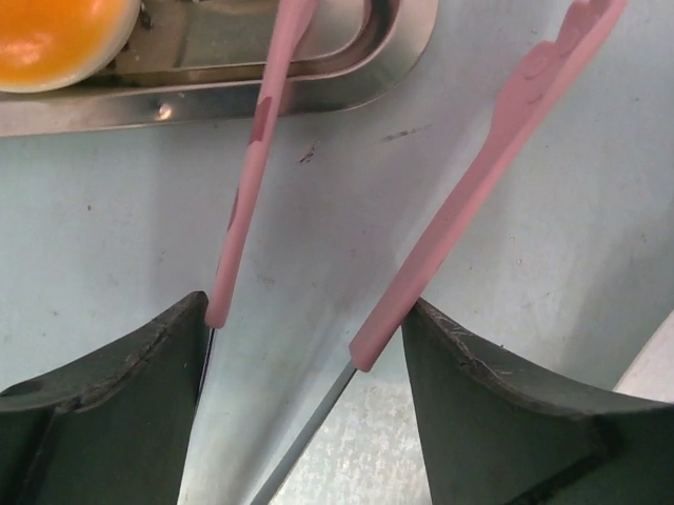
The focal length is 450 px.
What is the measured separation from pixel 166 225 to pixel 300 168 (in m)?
0.048

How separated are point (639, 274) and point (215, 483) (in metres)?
0.168

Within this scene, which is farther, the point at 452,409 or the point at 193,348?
the point at 193,348

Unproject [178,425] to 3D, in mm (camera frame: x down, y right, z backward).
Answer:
(44, -40, -112)

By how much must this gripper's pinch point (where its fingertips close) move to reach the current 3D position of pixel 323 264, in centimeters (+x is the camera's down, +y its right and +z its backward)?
(-1.4, 0.6, -0.5)

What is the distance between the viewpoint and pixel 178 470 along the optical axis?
11.3cm

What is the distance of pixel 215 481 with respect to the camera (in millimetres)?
156

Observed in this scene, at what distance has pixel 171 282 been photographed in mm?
150

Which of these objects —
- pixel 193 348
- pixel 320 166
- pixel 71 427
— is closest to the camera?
pixel 71 427

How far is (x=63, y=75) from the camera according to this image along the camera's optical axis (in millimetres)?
119

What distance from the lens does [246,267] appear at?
0.498ft

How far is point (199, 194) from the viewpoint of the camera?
0.149 meters

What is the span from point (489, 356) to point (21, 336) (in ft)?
0.482

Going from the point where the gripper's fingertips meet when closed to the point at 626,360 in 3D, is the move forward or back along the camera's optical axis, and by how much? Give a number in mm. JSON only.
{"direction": "forward", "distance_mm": 19}

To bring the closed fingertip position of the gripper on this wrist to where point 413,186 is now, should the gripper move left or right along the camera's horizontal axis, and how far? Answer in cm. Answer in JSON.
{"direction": "right", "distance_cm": 3.6}

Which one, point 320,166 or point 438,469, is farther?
point 320,166

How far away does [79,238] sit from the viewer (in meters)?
0.146

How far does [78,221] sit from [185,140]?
0.045 m

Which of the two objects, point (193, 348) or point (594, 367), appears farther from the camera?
point (594, 367)

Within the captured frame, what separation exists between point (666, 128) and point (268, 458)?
0.594 ft

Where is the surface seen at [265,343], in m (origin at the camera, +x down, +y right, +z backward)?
(0.031, -0.025, -0.154)

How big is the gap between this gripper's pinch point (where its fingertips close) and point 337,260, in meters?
0.019

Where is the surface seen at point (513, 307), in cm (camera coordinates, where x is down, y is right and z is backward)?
(1.9, 6.2, -16.2)

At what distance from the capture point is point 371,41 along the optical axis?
14.5 cm

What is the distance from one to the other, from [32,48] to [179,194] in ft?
0.182

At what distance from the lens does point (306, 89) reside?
0.456 ft

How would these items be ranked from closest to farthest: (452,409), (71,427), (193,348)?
(71,427) → (452,409) → (193,348)
